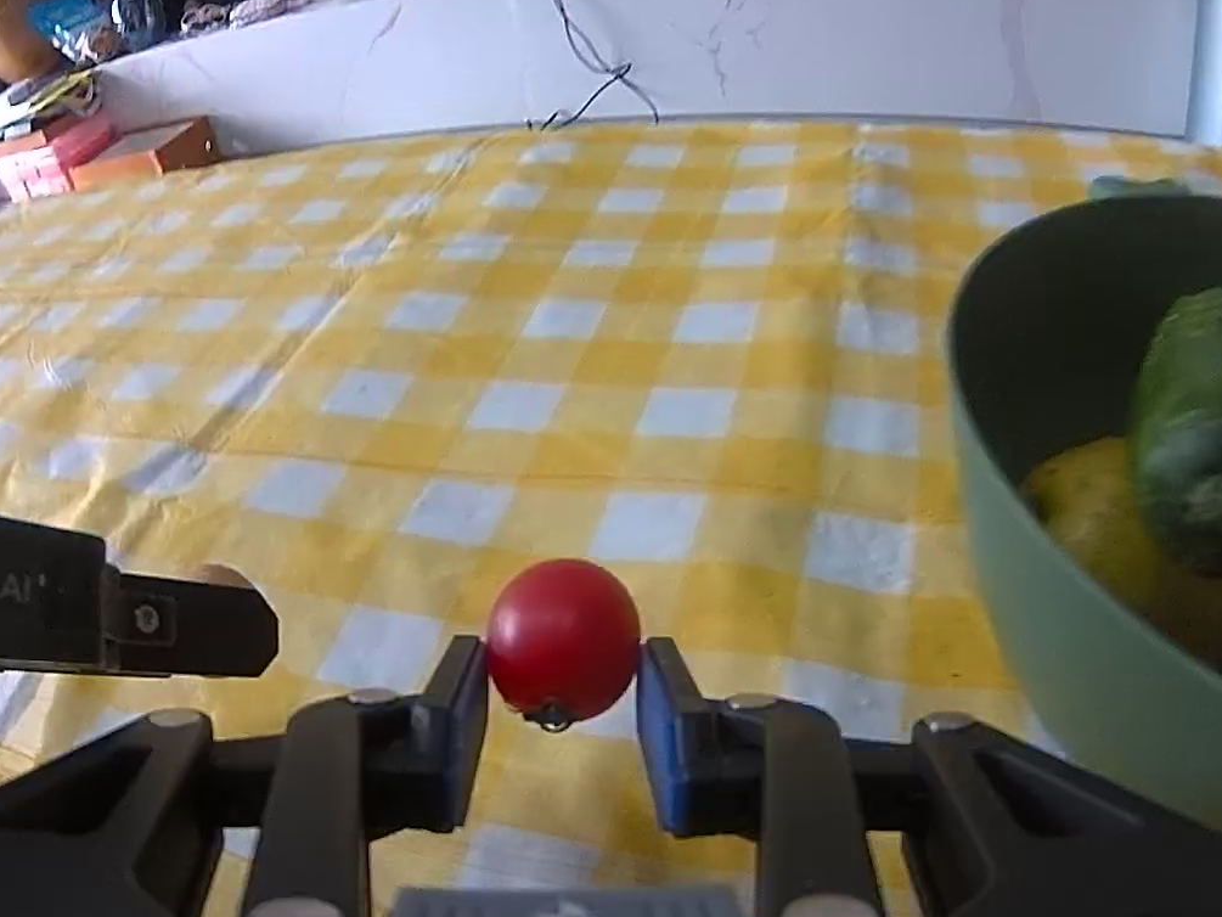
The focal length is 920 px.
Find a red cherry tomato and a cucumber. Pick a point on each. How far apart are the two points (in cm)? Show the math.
Red cherry tomato: at (562, 635), depth ≈ 14.3 cm
Cucumber: at (1217, 431), depth ≈ 10.5 cm
Offset in the image plane ≈ 9.8 cm
Depth offset = 14.3 - 10.5 = 3.8 cm
Straight-line distance = √(offset in the image plane² + depth offset²) = √(9.8² + 3.8²) = 10.5 cm
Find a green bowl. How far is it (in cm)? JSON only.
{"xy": [1042, 596], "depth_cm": 14.6}
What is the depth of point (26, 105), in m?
1.88
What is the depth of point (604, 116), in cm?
173.2
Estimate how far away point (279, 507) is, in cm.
30.9
